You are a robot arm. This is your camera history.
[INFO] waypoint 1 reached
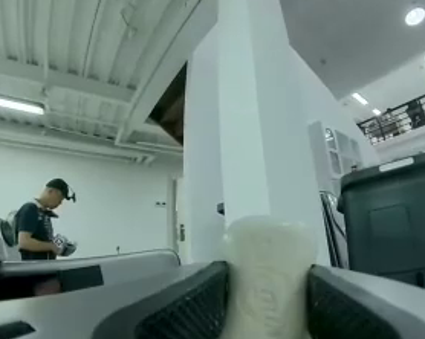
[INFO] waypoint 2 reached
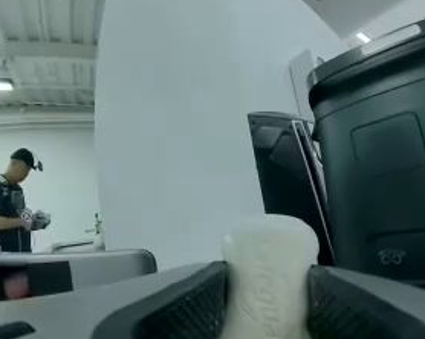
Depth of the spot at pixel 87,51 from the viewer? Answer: around 2.25 m
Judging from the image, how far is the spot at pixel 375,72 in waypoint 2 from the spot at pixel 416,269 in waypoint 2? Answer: around 0.45 m
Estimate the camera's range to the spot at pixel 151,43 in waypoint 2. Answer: around 0.33 m
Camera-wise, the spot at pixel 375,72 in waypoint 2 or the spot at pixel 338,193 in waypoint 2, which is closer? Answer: the spot at pixel 375,72 in waypoint 2
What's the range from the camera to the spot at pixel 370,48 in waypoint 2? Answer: around 0.37 m
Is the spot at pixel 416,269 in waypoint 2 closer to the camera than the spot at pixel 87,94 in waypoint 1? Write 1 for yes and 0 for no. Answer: 1
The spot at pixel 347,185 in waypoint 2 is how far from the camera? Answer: around 0.48 m
